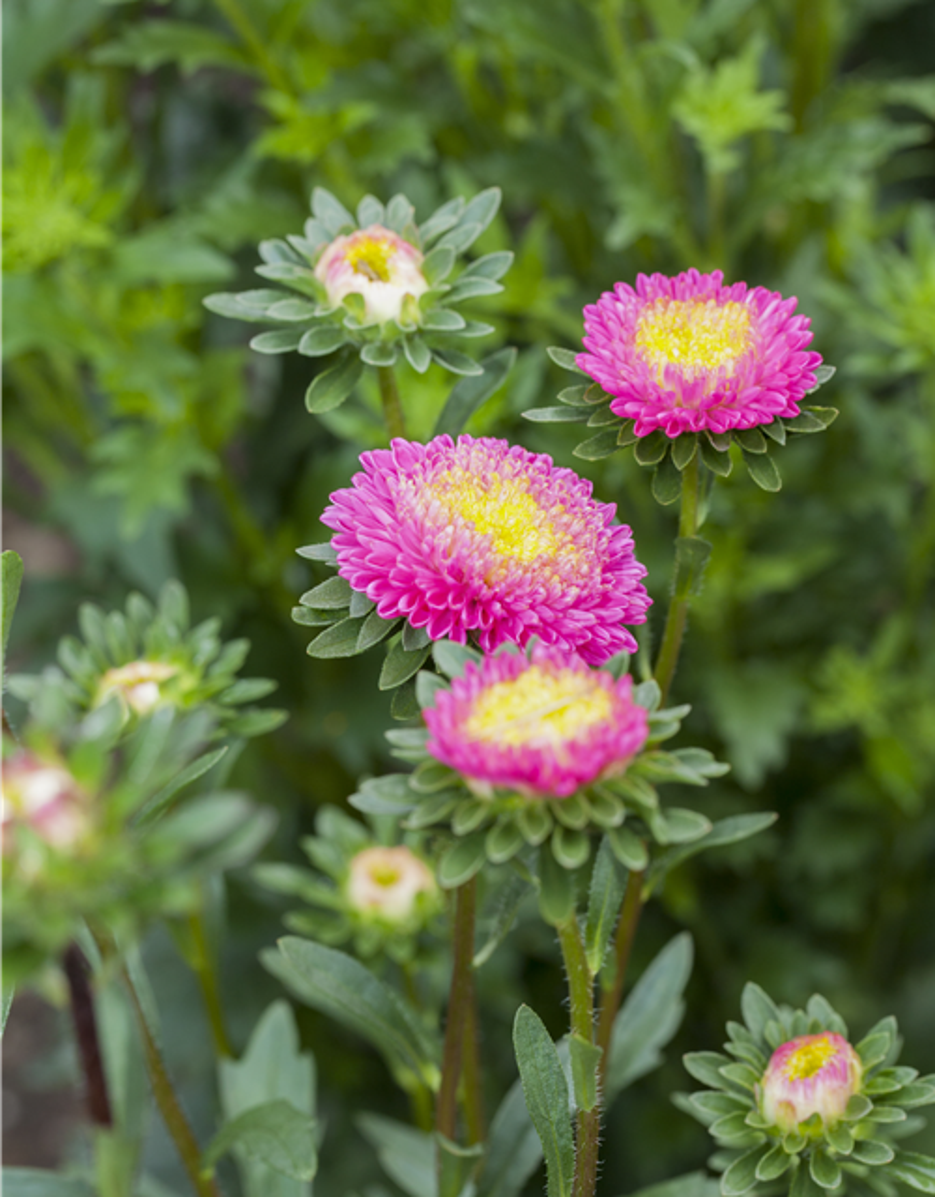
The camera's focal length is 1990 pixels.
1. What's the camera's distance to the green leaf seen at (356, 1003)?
41.7 centimetres
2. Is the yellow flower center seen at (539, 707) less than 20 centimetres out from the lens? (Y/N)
N
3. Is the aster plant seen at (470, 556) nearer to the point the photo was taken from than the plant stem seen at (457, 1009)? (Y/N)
Y
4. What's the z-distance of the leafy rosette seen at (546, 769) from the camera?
31.3 centimetres
